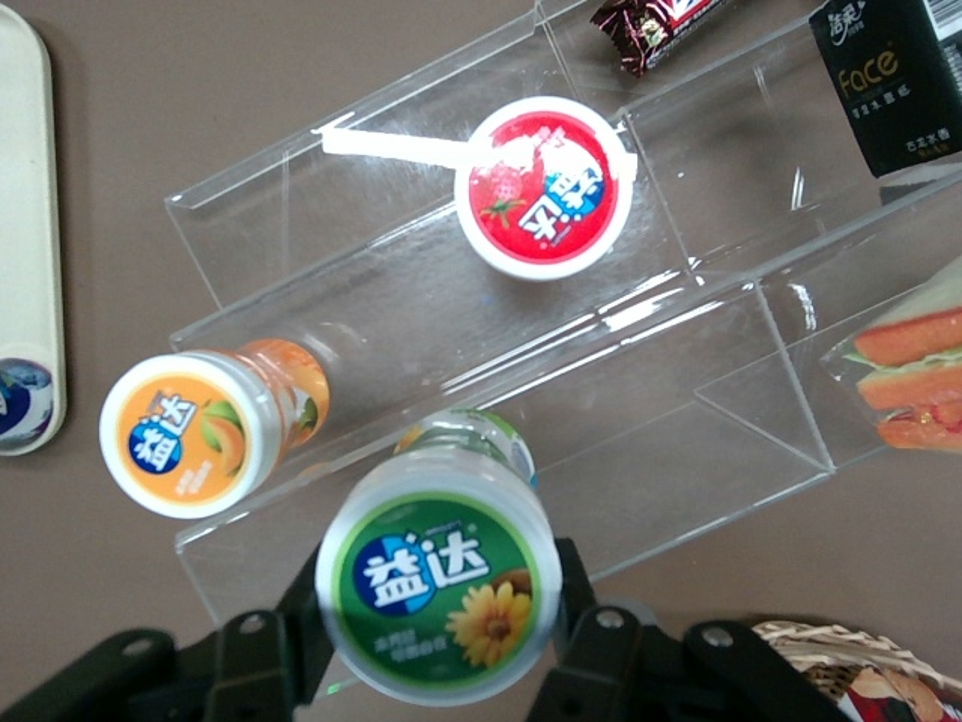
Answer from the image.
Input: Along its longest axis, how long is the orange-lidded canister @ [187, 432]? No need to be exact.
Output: 9 cm
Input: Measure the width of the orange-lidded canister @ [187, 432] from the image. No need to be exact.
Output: 5 cm
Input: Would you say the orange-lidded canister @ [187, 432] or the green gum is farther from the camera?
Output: The orange-lidded canister
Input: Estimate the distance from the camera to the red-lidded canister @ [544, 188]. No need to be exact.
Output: 18 cm
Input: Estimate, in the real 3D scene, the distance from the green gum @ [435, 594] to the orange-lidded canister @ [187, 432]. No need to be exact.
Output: 11 cm
